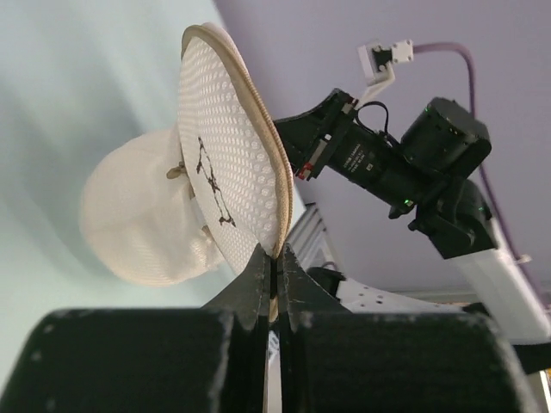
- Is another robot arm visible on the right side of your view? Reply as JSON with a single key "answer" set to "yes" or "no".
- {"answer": "yes"}
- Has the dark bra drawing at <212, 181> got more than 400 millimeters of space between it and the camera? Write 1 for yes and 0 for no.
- 0
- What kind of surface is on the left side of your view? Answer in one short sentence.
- It is a smooth, pale, whitish surface.
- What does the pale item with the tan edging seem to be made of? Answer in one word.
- Mesh
